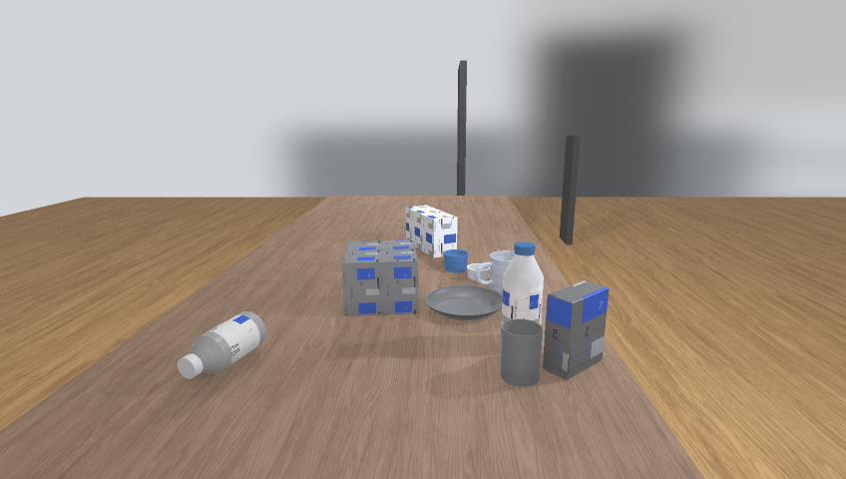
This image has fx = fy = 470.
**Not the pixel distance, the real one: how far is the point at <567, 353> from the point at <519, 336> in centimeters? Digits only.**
7.6

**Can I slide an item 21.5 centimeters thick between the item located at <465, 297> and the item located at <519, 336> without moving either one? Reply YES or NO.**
NO

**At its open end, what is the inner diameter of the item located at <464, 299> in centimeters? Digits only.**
14.0

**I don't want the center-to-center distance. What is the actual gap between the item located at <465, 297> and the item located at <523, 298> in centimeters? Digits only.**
5.4

